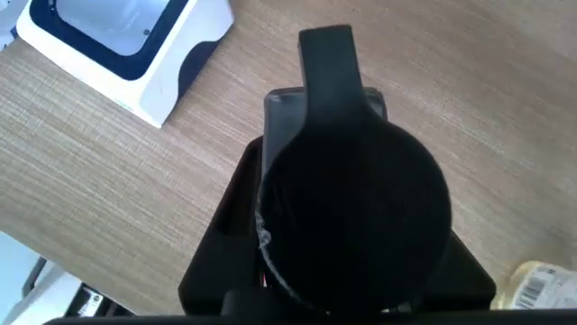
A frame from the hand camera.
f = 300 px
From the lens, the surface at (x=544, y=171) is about 23.9 centimetres away.
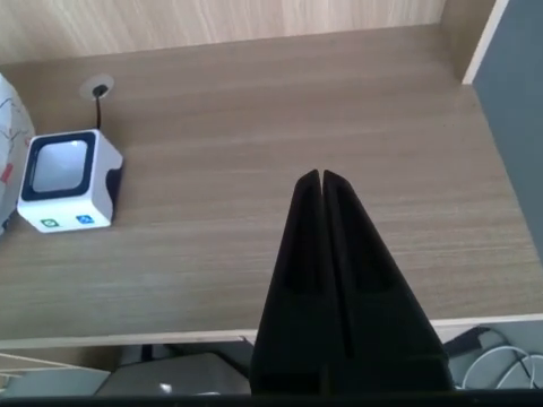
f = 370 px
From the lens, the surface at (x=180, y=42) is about 63.1 centimetres away.
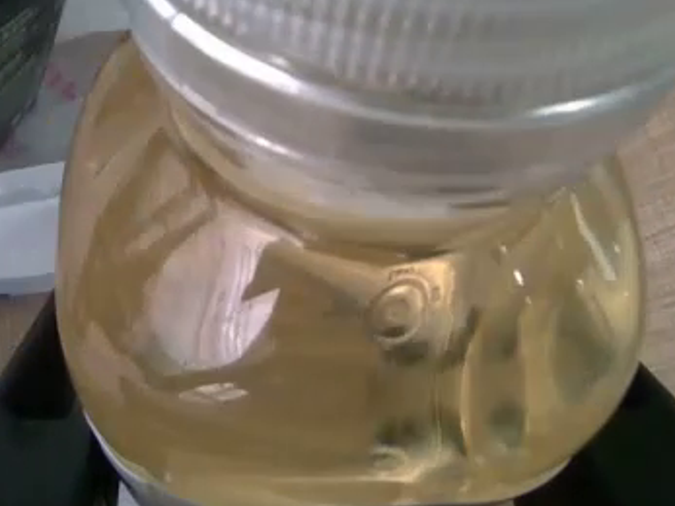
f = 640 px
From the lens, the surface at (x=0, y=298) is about 22.2 centimetres away.
